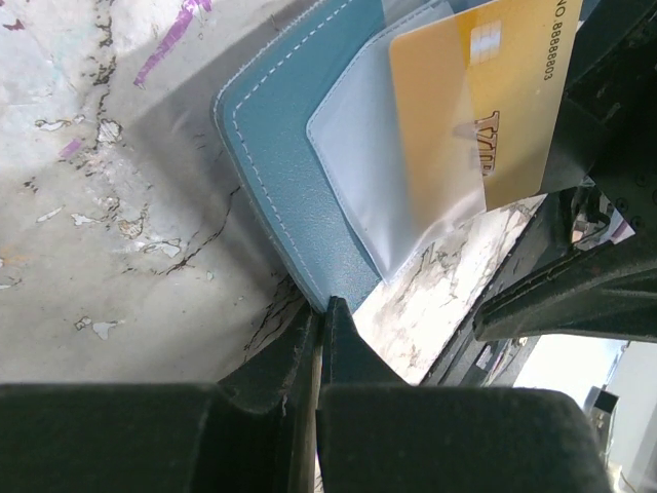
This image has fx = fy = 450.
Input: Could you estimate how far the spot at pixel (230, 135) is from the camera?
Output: Approx. 8.8 centimetres.
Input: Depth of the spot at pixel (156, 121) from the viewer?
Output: Approx. 10.0 centimetres.
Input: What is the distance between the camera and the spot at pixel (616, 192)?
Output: Approx. 17.2 centimetres.
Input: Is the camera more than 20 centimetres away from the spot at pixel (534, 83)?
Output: No.
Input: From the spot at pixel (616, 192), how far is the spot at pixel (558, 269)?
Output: Approx. 7.2 centimetres.
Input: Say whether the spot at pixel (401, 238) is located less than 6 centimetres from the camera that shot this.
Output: No.
